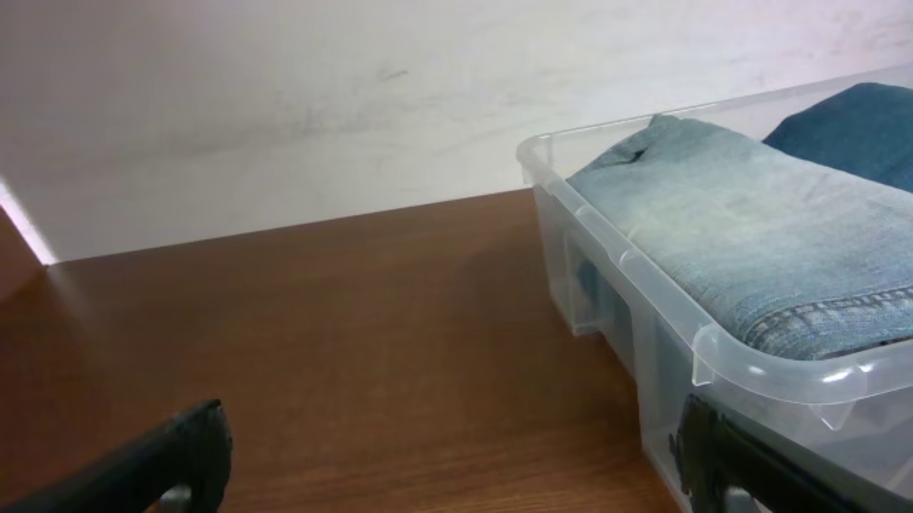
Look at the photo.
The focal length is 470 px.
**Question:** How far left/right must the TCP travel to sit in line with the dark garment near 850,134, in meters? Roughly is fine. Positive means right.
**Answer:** +0.27

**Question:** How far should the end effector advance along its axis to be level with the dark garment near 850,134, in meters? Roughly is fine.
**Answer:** 0.25

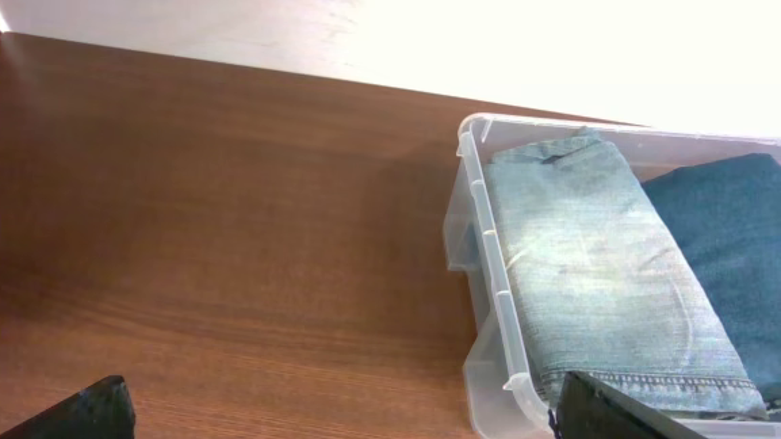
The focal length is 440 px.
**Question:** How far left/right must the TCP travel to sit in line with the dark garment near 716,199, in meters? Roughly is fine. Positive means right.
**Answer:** +0.32

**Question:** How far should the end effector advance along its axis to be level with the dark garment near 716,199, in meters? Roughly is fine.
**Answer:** 0.29

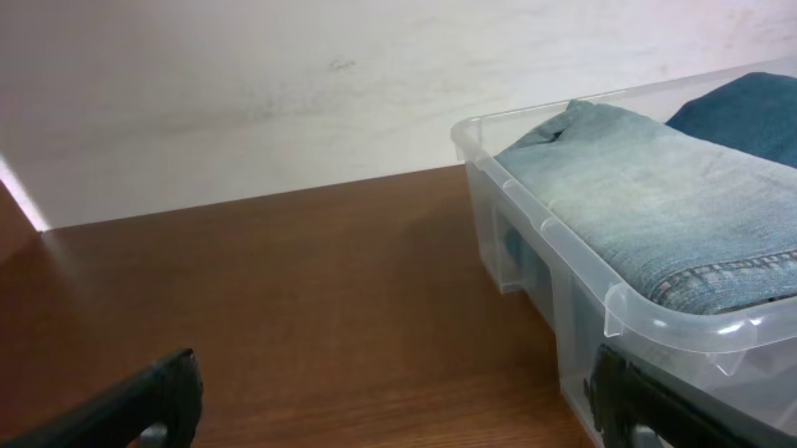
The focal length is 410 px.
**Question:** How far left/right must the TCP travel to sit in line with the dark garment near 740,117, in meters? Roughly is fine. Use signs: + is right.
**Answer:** +0.27

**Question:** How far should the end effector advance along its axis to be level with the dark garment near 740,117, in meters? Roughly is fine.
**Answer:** 0.25

